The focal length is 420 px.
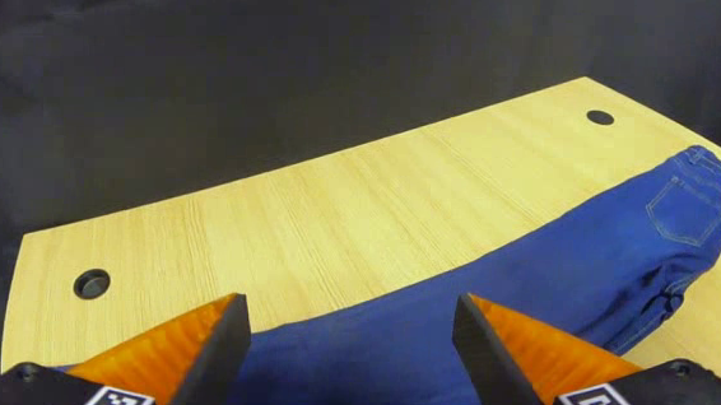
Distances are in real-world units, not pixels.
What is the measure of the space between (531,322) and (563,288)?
31.1 cm

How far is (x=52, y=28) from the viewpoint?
296mm

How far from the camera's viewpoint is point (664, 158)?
0.55m

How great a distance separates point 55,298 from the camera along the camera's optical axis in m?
0.39

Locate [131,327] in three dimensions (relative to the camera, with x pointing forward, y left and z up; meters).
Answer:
(0.369, 0.237, -0.163)

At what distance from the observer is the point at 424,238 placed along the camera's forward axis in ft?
1.54

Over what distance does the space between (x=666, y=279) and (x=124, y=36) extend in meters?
0.69

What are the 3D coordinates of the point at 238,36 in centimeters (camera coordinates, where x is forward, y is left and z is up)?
(40.5, 13.7, 20.8)

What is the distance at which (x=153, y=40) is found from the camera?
0.36m

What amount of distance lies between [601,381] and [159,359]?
0.413ft

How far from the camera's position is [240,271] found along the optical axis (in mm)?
438

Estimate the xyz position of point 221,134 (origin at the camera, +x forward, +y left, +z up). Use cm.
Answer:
(49.5, 18.0, 9.6)

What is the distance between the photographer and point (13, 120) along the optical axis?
341mm

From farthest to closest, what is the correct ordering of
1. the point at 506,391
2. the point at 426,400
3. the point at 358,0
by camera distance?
the point at 358,0 > the point at 426,400 > the point at 506,391

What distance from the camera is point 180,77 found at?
411 mm

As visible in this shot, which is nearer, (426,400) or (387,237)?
(426,400)

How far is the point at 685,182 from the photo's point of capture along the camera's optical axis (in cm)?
49.6

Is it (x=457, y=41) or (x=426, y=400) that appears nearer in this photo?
(x=426, y=400)

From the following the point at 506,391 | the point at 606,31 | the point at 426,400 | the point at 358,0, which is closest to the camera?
the point at 506,391

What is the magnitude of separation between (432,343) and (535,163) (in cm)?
35.7

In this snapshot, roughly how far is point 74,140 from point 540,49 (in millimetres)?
749

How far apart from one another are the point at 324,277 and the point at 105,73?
13.81 inches
